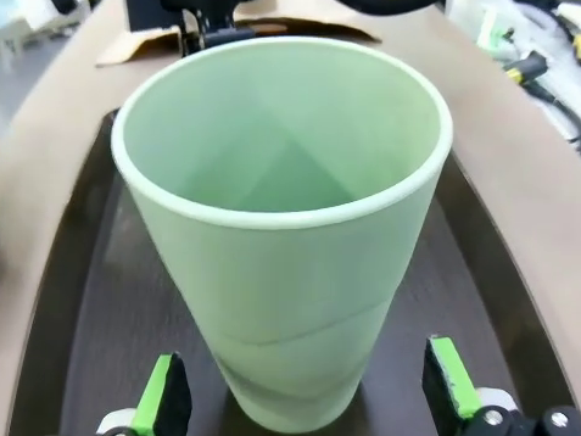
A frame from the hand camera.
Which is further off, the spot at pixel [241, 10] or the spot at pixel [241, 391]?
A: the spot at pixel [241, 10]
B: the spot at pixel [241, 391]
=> A
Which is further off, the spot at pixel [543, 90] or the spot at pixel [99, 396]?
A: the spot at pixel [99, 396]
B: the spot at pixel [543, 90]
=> B
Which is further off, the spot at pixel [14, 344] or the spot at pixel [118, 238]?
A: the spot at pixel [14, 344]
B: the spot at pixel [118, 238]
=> B
